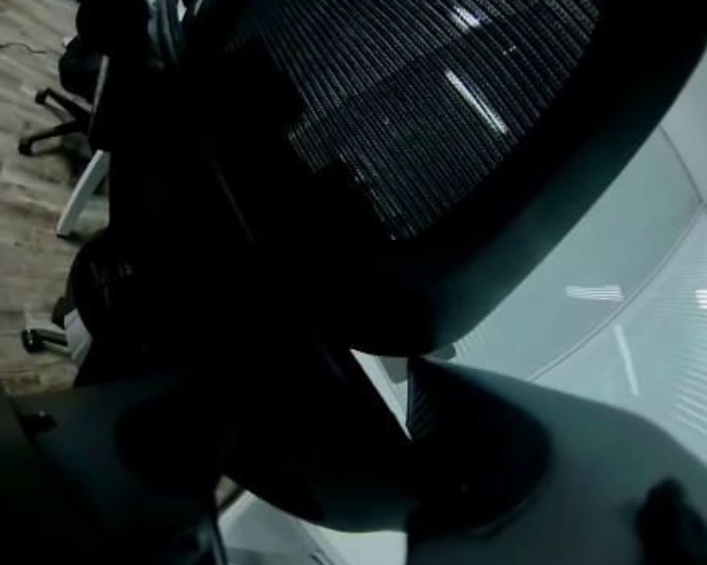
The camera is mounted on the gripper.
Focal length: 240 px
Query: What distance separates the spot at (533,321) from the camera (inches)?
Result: 29.6 inches
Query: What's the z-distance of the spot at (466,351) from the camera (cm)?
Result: 81.1 centimetres
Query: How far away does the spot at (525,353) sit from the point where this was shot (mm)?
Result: 757 millimetres
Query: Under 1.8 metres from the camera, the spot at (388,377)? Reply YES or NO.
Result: YES
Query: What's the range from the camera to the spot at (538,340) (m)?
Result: 0.747 metres
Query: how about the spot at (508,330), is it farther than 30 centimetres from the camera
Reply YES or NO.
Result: YES
